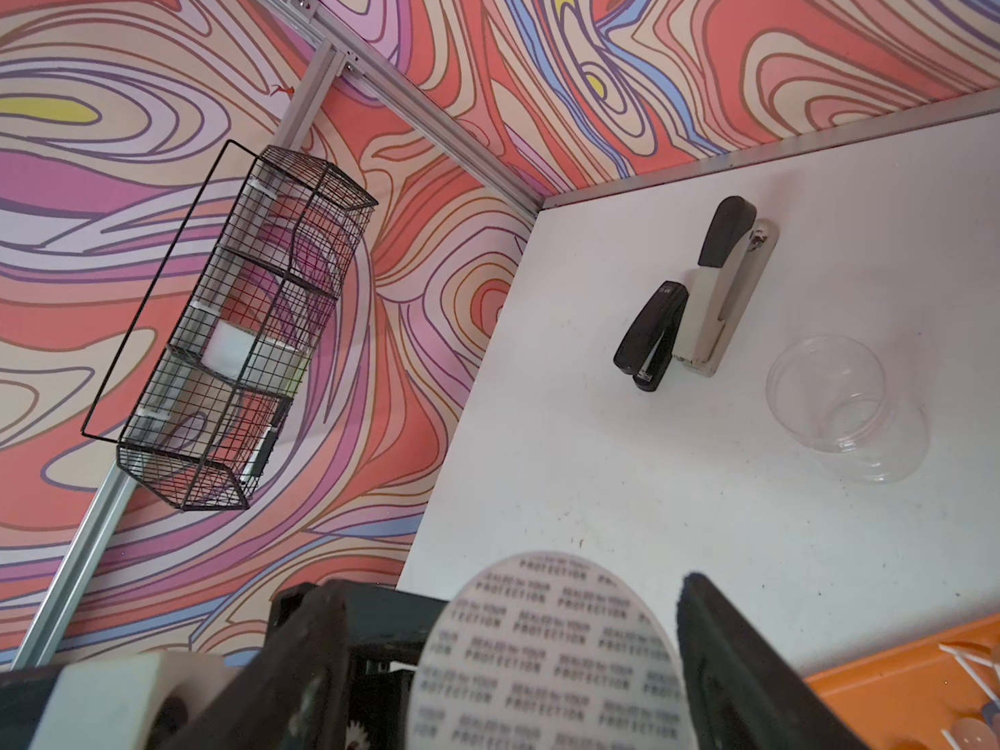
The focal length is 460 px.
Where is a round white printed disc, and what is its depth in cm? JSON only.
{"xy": [550, 666], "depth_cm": 8.4}
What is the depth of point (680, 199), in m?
0.553
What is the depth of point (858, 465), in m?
0.322
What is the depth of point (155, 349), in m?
0.546
